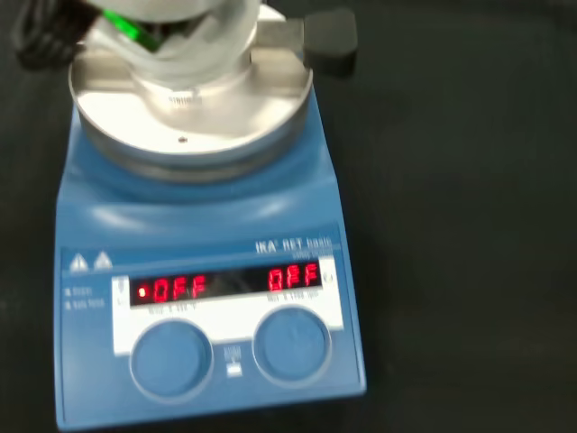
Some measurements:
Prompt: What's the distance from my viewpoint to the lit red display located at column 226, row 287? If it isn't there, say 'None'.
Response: I'd estimate 29.8 cm.

